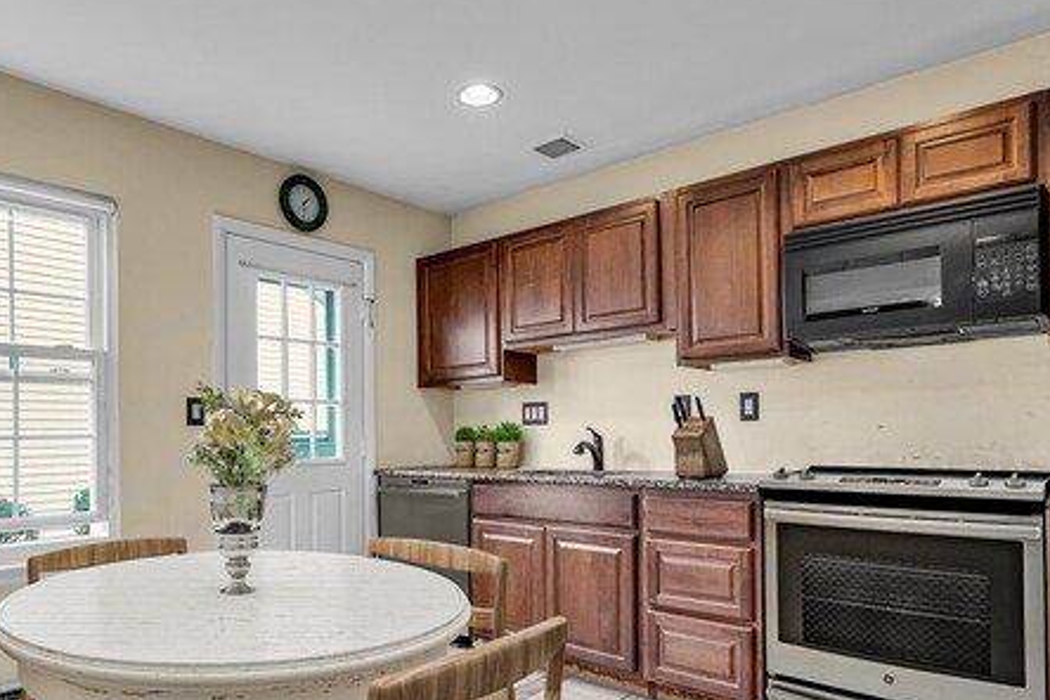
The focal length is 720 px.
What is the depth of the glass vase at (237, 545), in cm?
172.4
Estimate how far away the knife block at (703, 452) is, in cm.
309.2
